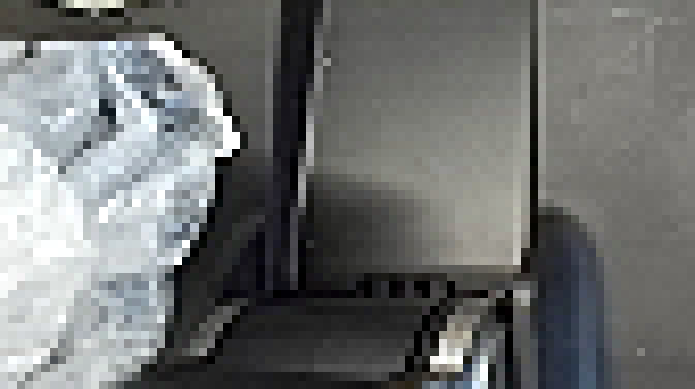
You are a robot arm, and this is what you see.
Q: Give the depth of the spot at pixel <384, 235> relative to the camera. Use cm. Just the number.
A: 50.8
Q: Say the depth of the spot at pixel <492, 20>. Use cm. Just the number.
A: 50.6
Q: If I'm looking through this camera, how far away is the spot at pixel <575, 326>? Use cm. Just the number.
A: 38.4
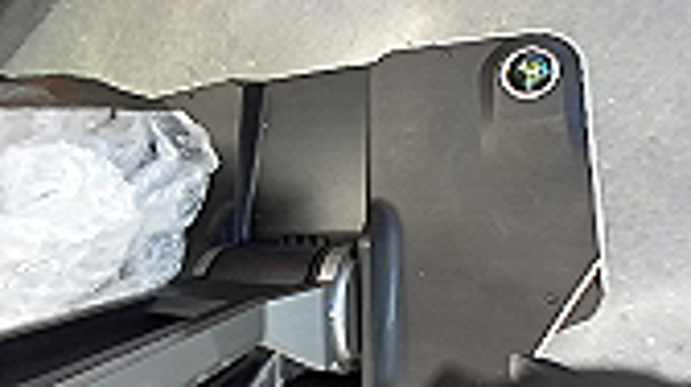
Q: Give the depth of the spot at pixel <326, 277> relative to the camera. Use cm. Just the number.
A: 33.3
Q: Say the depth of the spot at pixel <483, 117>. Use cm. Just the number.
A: 39.5
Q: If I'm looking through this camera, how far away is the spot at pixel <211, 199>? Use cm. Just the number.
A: 50.9
